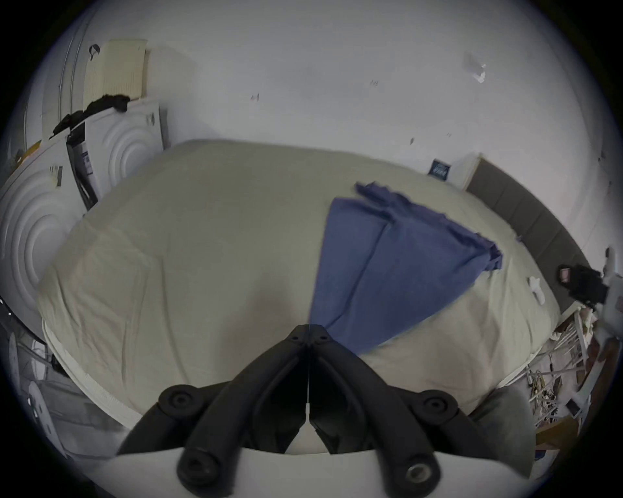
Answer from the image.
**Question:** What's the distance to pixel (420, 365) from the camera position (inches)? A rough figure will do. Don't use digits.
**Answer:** eight inches

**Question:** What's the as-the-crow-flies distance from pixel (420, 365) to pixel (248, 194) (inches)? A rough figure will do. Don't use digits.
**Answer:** twenty inches

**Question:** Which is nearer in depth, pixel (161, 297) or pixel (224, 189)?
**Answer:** pixel (161, 297)

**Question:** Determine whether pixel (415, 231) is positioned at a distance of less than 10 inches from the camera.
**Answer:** no

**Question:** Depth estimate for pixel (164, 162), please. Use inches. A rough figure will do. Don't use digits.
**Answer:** twenty-three inches

